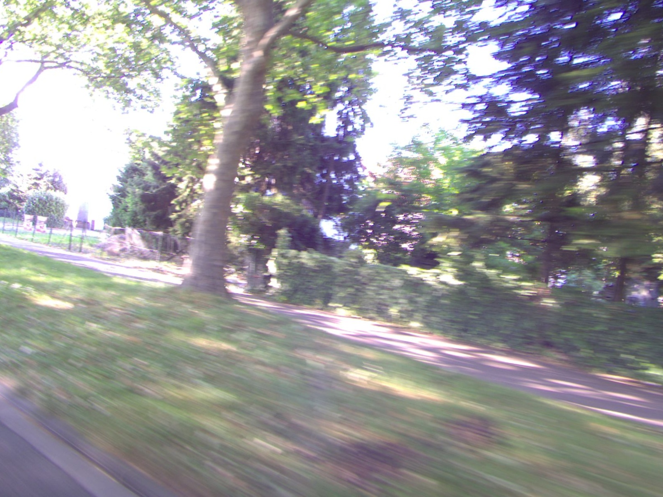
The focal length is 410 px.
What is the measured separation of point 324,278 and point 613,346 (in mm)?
7521

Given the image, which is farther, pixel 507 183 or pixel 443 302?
pixel 443 302

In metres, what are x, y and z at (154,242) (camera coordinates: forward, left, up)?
(25.93, 10.95, 0.32)

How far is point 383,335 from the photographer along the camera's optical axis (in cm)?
946

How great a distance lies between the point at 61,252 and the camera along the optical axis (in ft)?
68.6

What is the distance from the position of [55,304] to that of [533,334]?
947 cm

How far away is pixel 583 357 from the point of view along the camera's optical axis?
8.75 metres

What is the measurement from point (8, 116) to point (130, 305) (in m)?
21.8

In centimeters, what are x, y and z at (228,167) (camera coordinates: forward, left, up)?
(790, 195, 148)

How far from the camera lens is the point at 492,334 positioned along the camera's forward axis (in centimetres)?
981

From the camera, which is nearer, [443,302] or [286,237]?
[443,302]

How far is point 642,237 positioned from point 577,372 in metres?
3.09

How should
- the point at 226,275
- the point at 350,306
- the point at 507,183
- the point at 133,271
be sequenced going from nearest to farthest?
the point at 226,275 → the point at 507,183 → the point at 350,306 → the point at 133,271

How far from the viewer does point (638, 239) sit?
21.1ft

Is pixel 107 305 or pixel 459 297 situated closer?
pixel 107 305

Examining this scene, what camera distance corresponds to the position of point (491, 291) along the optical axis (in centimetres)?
995

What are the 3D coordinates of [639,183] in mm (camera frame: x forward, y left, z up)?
(7497, -5821, 1186)

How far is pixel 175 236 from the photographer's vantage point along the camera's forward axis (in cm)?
2227

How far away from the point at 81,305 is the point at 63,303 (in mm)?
299

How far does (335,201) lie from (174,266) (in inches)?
321

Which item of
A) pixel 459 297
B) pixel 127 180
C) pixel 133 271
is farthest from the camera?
pixel 127 180

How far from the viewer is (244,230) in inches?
534

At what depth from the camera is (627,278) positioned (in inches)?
404
